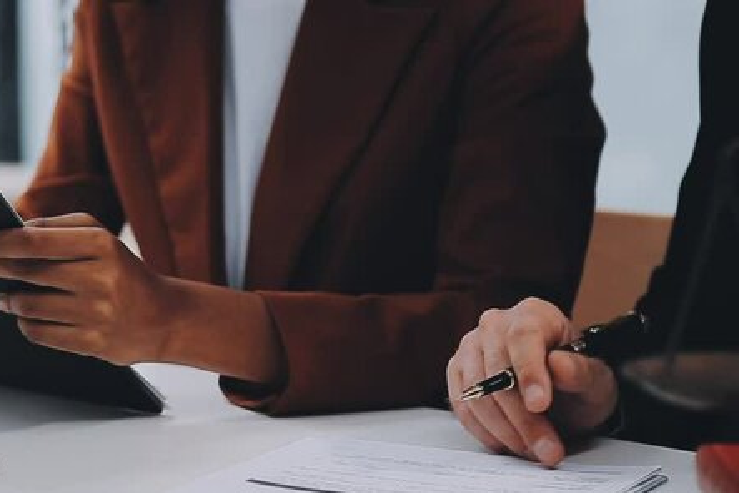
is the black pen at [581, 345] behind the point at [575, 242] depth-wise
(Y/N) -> N
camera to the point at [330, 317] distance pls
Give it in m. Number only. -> 1.57
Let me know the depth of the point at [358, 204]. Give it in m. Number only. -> 1.76
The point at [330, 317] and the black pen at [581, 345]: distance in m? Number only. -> 0.23
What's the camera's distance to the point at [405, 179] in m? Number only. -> 1.76
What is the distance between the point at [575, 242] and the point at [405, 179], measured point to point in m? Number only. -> 0.15
